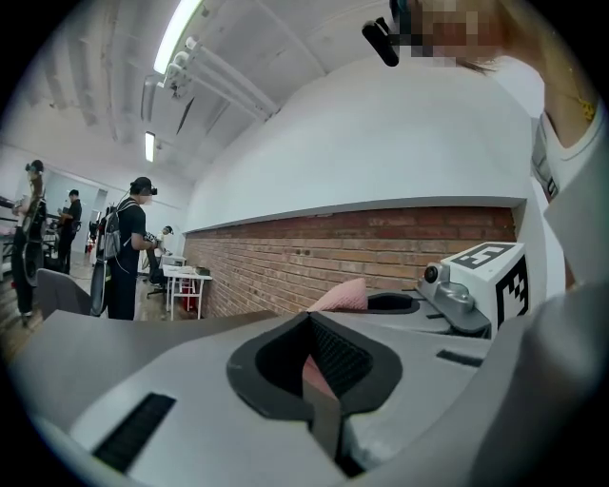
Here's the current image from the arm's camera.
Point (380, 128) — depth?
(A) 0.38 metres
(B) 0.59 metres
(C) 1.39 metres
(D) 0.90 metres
B

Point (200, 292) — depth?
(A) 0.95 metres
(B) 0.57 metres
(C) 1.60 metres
C

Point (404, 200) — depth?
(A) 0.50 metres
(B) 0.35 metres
A

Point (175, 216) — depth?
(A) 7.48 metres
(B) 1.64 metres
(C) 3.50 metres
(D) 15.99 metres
C

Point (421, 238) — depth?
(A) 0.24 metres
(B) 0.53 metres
B

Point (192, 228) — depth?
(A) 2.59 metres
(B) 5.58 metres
A

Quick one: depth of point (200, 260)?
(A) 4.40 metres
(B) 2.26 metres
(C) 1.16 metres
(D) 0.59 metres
B

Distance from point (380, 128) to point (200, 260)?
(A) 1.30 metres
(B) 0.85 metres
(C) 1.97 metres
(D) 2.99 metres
D

